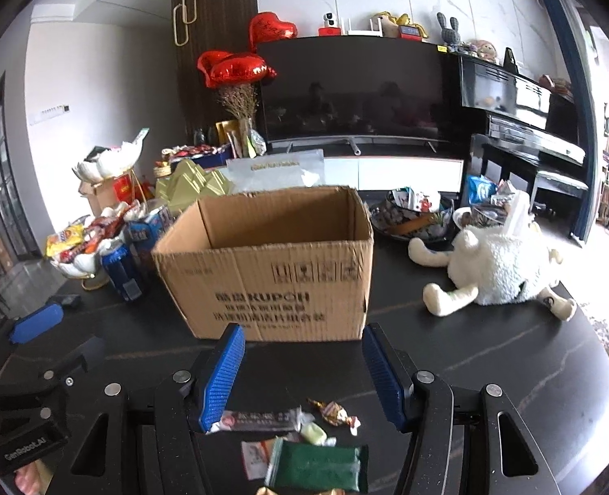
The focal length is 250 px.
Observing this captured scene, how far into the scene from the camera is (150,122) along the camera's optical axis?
8.201 feet

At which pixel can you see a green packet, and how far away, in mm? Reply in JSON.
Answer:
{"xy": [317, 466], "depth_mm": 162}

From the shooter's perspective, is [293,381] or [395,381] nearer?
[395,381]

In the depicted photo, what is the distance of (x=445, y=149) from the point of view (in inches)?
56.14

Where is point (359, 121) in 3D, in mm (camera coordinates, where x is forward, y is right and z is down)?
(1470, 361, -826)

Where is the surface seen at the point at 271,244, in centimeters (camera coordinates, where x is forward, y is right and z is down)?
(39.6, -5.3, -0.5)

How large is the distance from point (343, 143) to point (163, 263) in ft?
5.098

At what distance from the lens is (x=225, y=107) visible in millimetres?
1409

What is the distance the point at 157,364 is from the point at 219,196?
263 mm

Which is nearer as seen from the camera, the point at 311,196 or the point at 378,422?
the point at 378,422

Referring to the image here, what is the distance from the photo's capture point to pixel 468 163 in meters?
1.244

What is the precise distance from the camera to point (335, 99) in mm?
1399

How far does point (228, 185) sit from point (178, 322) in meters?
0.323

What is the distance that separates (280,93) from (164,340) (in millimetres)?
1559

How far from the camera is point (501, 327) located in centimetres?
27.6

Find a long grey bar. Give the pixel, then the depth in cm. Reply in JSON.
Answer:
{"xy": [259, 418], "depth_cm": 20.9}

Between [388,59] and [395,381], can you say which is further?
[388,59]

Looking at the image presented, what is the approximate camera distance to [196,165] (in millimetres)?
507

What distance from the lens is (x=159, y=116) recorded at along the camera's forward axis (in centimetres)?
264.5
